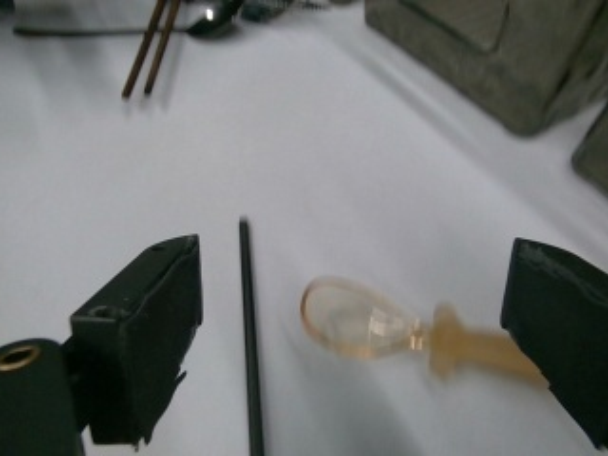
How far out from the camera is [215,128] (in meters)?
0.240

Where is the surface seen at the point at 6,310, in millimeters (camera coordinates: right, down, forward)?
(-131, 36, 183)

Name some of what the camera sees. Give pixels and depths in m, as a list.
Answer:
- black chopstick (247, 333): 0.165 m
- small amber plastic spoon (356, 322): 0.165 m

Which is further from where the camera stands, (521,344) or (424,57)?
(424,57)

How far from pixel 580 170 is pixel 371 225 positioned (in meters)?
0.104

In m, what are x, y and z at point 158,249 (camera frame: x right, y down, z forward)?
(-0.030, 0.005, 0.086)

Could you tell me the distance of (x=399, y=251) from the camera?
18.1cm

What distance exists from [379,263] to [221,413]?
86mm

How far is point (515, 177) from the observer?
19.9 centimetres

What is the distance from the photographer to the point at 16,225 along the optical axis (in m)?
0.212

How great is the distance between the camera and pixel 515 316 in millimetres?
92

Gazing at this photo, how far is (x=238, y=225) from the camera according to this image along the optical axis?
198 mm

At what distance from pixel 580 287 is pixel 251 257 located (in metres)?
0.136

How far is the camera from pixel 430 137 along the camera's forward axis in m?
0.219

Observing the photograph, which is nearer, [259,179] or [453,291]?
[453,291]

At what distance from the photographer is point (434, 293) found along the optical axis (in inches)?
6.63

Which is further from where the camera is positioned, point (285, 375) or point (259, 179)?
point (259, 179)

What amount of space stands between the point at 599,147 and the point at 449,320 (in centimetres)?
10.7
